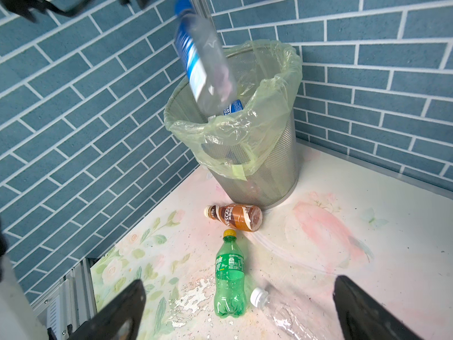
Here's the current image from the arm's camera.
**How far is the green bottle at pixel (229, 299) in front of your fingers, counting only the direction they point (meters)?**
about 0.162 meters

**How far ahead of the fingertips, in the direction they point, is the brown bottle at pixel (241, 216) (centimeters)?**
about 29.9 centimeters

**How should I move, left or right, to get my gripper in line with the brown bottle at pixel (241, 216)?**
right

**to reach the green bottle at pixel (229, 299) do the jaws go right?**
no

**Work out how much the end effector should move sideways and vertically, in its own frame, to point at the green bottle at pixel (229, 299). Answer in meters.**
left by 0.011 meters and down by 0.261 meters

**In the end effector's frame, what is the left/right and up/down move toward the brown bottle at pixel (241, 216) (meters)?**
right by 0.014 meters and down by 0.188 meters

